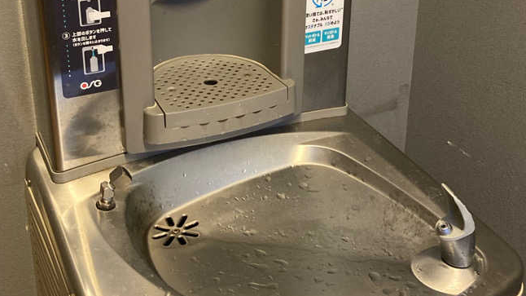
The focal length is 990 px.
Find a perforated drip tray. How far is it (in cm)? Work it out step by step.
Pixel: (212, 98)
Opposite edges: (145, 109), (292, 86)
Apparent size = sqrt((292 - 145)^2 + (109 - 86)^2) = 149 px
True size ≈ 18.9 cm
Distance from the camera = focal length * true size / apparent size = 990 * 18.9 / 149 = 125.6 cm
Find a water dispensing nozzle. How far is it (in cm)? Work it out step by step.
Pixel: (457, 233)
Opposite edges: (446, 184), (459, 267)
Apparent size = sqrt((459 - 446)^2 + (267 - 184)^2) = 84 px
True size ≈ 9.5 cm
Distance from the camera = focal length * true size / apparent size = 990 * 9.5 / 84 = 112.0 cm
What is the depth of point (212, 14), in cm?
130.0
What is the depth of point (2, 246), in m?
1.349
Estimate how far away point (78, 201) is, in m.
1.194
